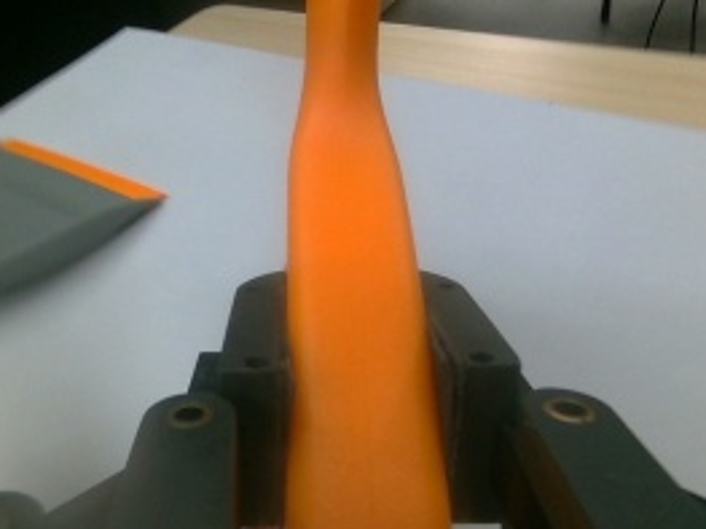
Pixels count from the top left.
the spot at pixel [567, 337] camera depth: 22.0 cm.
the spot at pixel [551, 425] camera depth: 6.8 cm.
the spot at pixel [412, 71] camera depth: 41.0 cm.
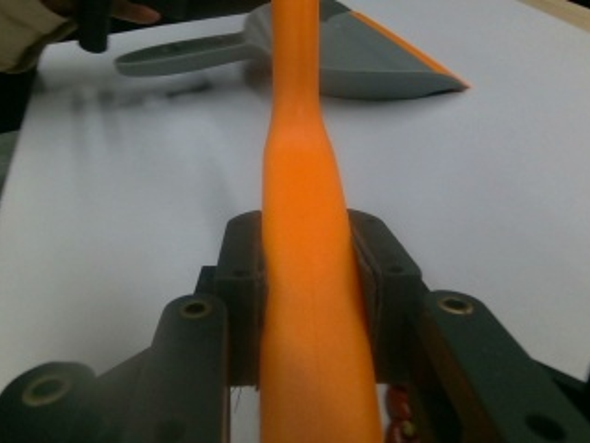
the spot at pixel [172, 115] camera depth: 30.3 cm.
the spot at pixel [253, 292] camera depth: 7.4 cm.
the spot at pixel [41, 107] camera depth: 31.8 cm.
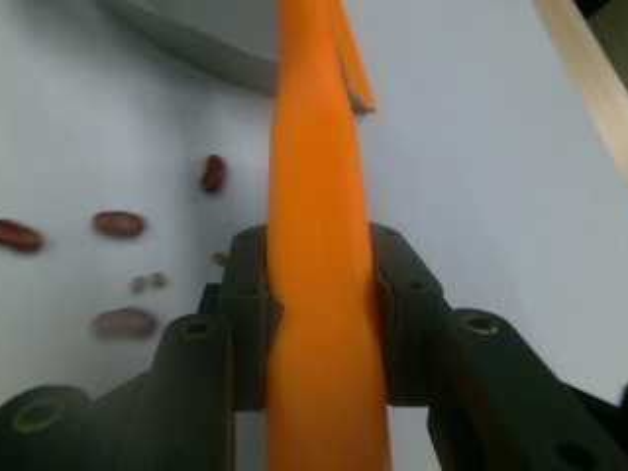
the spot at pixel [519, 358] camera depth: 6.3 cm.
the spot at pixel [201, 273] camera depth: 14.0 cm.
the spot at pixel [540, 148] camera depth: 24.0 cm.
